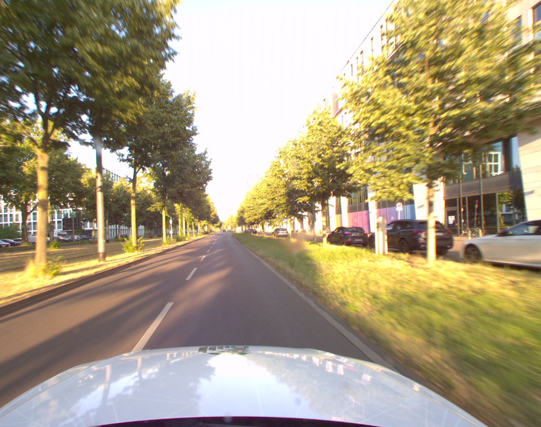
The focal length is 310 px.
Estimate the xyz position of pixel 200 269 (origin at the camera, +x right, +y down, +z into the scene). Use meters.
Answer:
(-2.68, 2.09, 11.21)

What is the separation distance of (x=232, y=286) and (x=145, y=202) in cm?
5276

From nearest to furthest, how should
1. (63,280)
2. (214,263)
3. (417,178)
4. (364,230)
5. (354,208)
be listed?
(63,280) → (417,178) → (214,263) → (364,230) → (354,208)

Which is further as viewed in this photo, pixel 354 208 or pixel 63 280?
pixel 354 208

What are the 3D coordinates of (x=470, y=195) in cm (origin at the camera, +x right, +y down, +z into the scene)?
(1523, -130, 2744)

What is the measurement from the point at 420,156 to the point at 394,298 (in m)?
5.38

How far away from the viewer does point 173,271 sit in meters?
10.7

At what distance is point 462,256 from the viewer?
1149 centimetres

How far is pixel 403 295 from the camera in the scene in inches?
247

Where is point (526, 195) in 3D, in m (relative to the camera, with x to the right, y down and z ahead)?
(15.78, -1.04, 22.75)

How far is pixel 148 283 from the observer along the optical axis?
820 cm

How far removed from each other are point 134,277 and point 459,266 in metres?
9.83

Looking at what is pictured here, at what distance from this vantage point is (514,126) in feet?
30.8

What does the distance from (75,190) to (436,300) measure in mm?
32197

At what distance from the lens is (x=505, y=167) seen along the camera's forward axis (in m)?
24.4

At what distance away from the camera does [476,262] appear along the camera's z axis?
387 inches

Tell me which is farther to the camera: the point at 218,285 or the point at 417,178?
the point at 417,178

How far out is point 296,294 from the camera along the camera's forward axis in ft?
23.5

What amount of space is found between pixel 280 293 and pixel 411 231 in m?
9.99

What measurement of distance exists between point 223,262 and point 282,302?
796 cm

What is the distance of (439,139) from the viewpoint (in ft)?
34.0

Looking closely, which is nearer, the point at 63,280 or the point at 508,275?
the point at 63,280

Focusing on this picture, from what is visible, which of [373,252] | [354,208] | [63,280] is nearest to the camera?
[63,280]
